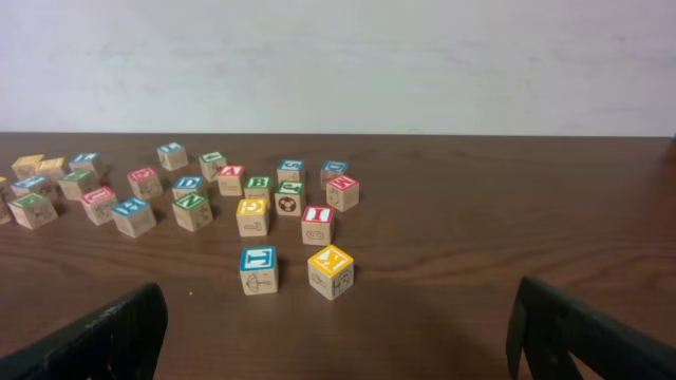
**What gripper opening do I need for the yellow block @ x=332, y=263?**
0.042 meters

**How far does the blue block @ x=259, y=262 sit from the yellow block @ x=332, y=263?**
0.065 meters

